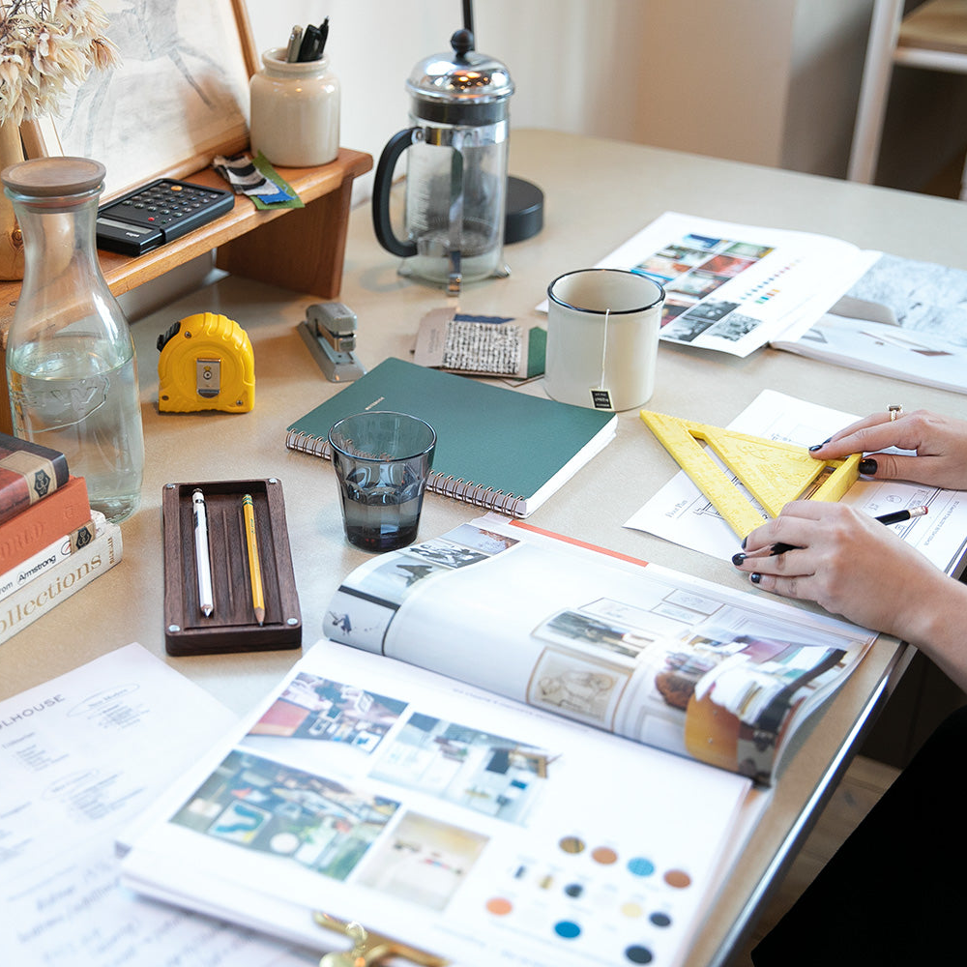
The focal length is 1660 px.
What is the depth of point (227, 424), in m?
1.26
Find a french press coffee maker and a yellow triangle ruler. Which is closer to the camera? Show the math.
French press coffee maker: at (451, 168), depth ≈ 145.6 cm
Yellow triangle ruler: at (748, 469), depth ≈ 118.5 cm
Depths: 118.5 < 145.6
Answer: yellow triangle ruler
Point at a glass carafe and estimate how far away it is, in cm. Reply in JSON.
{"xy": [73, 336], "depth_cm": 110.6}
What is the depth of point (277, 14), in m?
1.51
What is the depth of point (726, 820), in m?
0.90
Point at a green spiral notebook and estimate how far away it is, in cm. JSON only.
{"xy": [473, 434], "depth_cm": 121.2}
